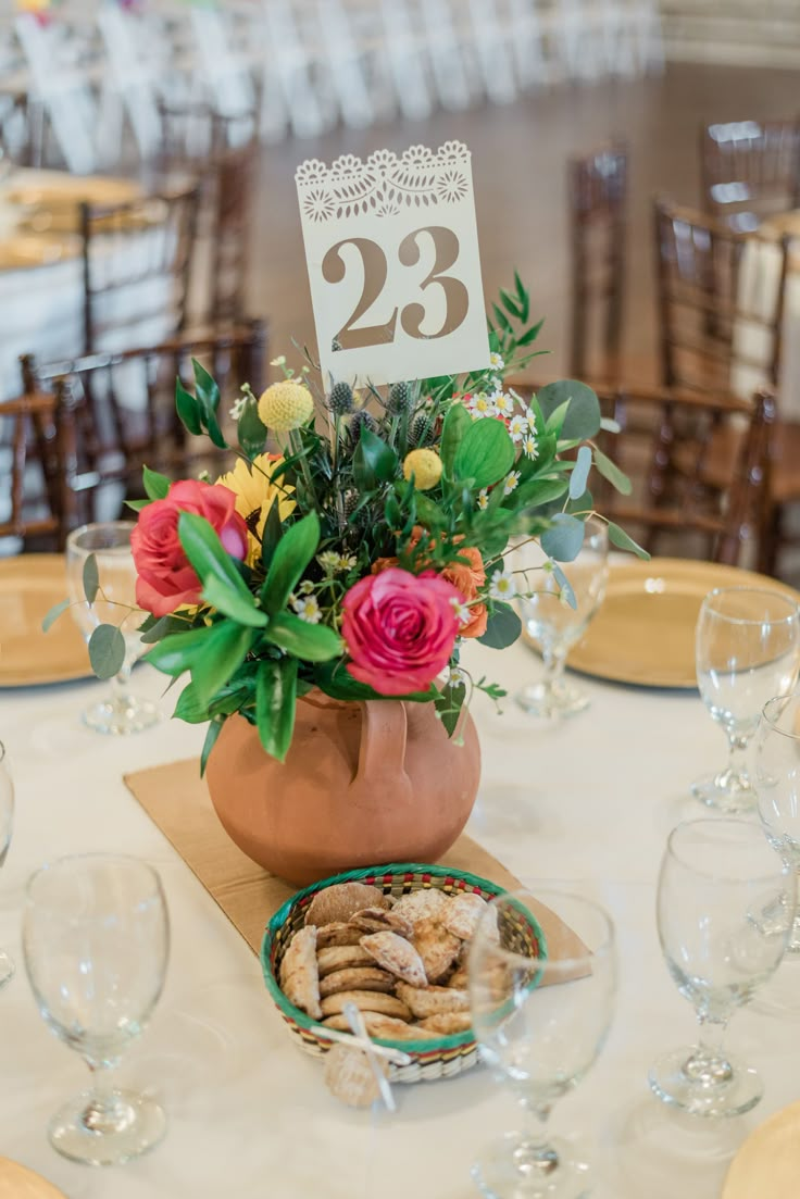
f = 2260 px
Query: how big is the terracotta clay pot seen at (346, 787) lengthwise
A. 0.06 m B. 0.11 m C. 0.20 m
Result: C.
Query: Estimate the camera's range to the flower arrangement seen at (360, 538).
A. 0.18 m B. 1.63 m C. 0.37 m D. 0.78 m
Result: B.
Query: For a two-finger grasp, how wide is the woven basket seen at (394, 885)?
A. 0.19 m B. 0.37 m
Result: A.
